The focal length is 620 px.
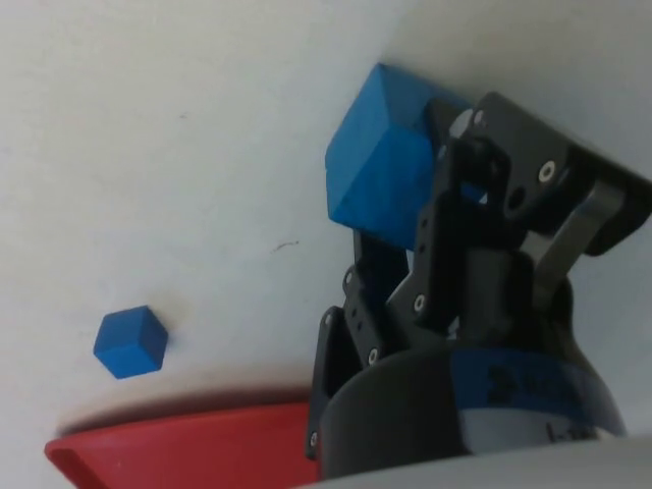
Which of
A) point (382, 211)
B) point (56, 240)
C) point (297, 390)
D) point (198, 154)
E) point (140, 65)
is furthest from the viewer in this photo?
point (297, 390)

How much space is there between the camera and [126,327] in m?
0.357

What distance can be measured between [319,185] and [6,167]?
150 mm

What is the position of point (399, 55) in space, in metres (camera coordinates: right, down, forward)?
(0.030, -0.084, 0.261)

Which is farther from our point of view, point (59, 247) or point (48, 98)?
point (59, 247)

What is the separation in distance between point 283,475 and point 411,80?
0.354 metres

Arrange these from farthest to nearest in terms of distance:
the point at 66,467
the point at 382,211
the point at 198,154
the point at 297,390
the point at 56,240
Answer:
the point at 66,467 > the point at 297,390 > the point at 56,240 > the point at 198,154 > the point at 382,211

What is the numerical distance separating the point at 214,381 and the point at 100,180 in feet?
0.558

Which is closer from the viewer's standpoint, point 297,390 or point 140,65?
point 140,65

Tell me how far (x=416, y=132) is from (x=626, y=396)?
303 millimetres

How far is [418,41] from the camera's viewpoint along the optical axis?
257 millimetres

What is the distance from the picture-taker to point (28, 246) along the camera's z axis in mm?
335

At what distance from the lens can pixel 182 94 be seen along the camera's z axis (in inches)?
10.75

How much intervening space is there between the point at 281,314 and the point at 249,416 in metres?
0.076

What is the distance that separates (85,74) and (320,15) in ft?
0.341

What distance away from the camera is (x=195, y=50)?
260 mm

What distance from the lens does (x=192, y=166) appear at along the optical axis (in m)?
0.299

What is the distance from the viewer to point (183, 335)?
1.267 feet

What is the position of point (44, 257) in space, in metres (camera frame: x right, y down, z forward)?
(-0.155, 0.001, 0.340)

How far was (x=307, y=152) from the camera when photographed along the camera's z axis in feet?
0.962

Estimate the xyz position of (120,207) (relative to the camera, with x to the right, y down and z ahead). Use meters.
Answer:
(-0.105, -0.024, 0.316)

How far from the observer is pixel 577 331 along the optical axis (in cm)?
38.2

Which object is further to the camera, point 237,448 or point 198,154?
point 237,448
